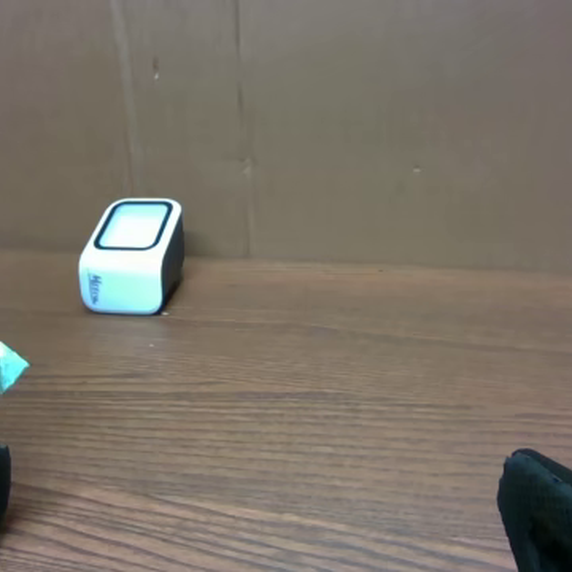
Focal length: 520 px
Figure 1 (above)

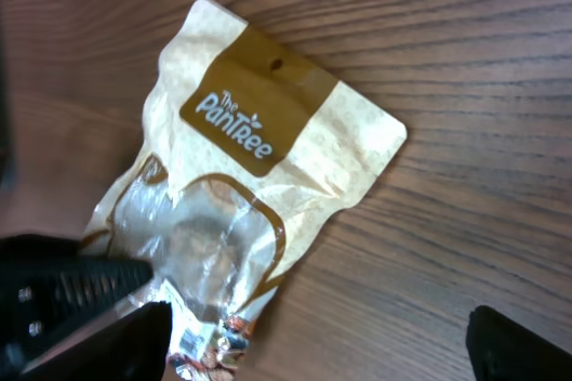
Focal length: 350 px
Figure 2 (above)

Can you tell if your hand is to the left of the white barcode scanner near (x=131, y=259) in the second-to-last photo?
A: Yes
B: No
B
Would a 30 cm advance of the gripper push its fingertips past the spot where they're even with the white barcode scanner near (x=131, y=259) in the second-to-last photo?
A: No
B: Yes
A
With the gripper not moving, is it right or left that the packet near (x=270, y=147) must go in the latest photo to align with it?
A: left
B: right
B
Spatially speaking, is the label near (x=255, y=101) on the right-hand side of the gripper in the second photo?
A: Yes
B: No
B
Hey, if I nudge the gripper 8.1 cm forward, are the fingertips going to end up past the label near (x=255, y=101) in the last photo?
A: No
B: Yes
A
